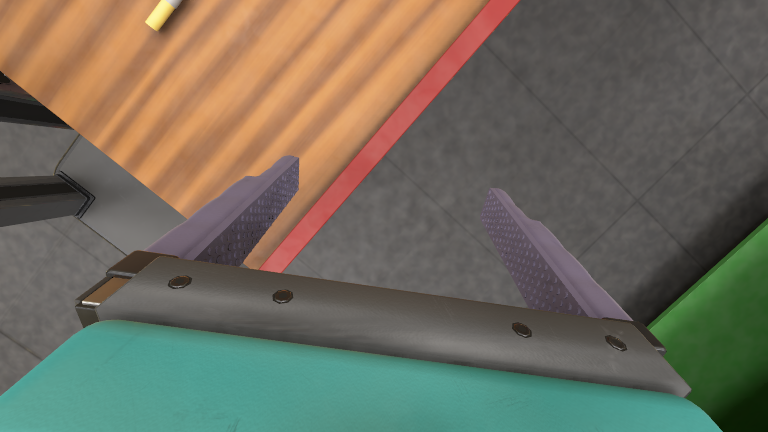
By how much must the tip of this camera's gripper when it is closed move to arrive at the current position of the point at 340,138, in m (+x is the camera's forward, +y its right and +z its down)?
(0.240, -0.071, -0.097)

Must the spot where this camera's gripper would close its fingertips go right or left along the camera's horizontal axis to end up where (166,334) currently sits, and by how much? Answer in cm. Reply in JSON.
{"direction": "left", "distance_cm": 4.8}

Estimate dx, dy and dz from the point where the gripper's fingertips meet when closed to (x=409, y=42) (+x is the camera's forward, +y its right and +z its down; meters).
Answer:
(0.219, 0.030, -0.227)

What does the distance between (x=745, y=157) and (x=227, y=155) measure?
6.568 ft

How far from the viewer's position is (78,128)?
44.2 cm

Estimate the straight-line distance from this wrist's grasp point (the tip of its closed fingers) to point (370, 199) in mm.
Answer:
1114

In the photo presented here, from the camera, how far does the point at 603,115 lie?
4.158ft

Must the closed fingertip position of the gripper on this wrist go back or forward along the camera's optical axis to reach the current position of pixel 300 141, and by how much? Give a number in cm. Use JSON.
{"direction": "forward", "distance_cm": 24.1}

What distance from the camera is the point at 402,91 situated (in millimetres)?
437

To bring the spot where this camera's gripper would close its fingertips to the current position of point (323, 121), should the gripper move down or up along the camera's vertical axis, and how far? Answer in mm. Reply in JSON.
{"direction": "up", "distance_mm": 121}

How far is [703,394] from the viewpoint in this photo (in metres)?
1.272

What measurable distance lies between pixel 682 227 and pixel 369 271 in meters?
1.427

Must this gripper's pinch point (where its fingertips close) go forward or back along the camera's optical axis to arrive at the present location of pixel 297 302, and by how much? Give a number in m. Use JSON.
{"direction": "back", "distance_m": 0.137}

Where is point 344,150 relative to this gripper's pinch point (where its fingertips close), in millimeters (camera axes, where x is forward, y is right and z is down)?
(243, -65, -79)

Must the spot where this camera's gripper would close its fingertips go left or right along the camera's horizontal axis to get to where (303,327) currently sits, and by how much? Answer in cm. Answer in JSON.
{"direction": "left", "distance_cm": 2.3}

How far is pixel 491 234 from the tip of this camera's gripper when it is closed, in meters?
0.071

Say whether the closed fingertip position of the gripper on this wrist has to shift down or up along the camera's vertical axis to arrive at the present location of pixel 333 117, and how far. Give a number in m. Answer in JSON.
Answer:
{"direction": "up", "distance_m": 0.126}

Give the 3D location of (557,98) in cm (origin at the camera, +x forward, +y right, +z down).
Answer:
(125.4, 72.5, -49.1)

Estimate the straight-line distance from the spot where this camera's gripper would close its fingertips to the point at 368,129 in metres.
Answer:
0.264

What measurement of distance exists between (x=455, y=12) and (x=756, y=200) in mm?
1820
